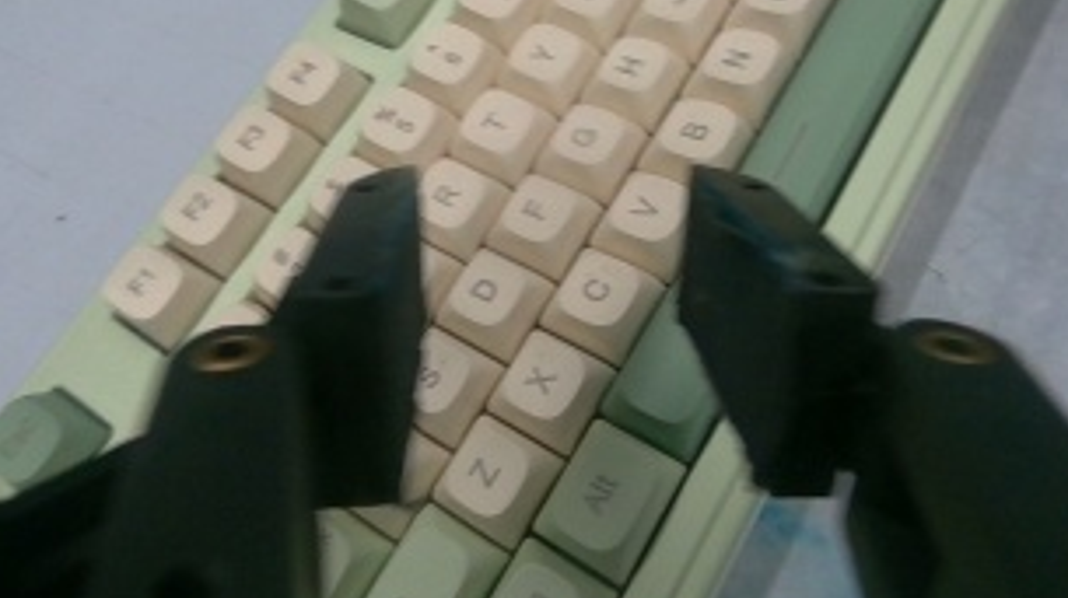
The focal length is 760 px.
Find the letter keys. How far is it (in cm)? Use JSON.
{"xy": [544, 211], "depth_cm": 14.7}
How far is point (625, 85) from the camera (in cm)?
15.5
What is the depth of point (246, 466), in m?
0.063
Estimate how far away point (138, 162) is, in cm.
22.7
